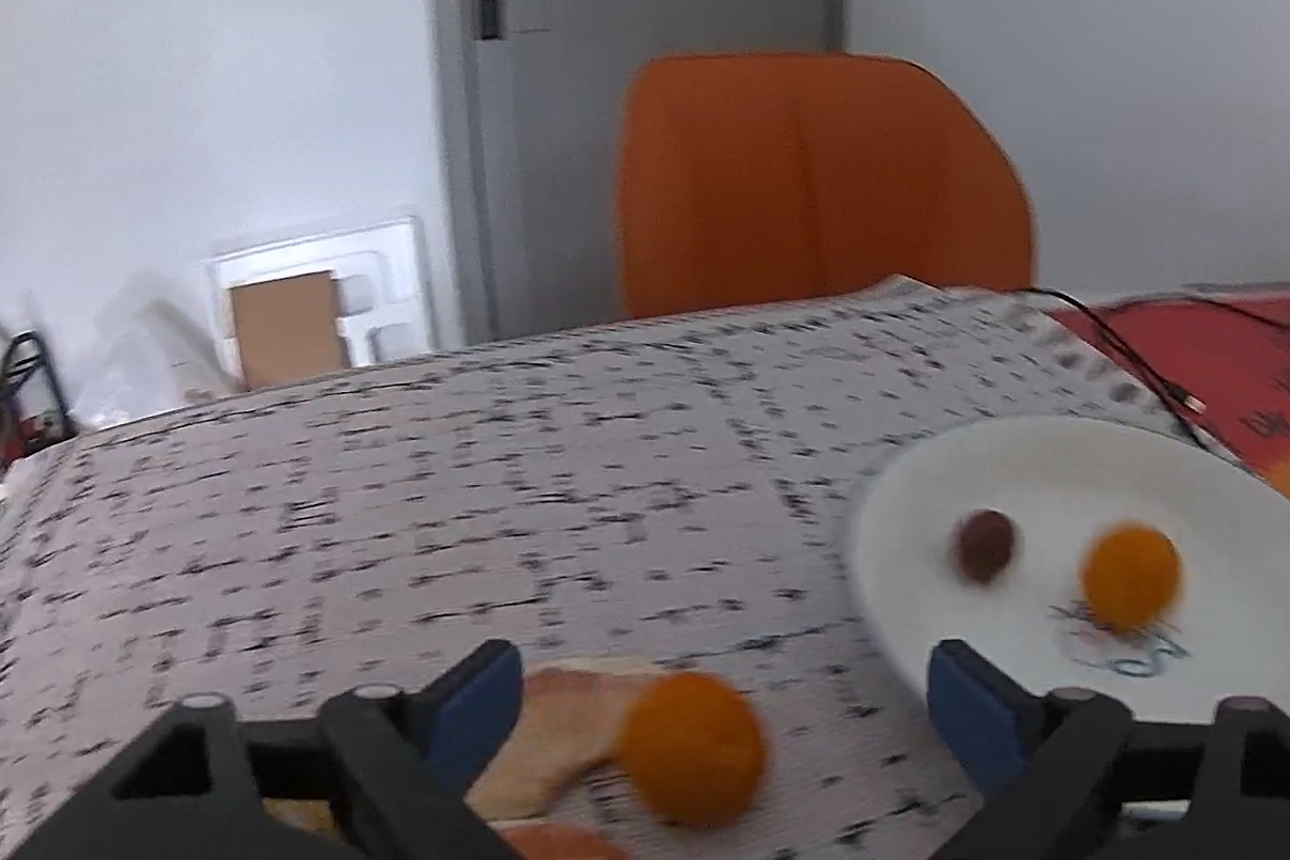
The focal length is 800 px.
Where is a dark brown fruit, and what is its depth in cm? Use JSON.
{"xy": [982, 549], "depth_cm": 27.4}
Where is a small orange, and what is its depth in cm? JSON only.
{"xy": [692, 747], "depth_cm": 19.2}
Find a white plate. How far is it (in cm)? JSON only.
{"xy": [1268, 582], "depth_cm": 25.9}
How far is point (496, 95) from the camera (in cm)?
139.5
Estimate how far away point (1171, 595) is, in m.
0.250
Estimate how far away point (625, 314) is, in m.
0.651
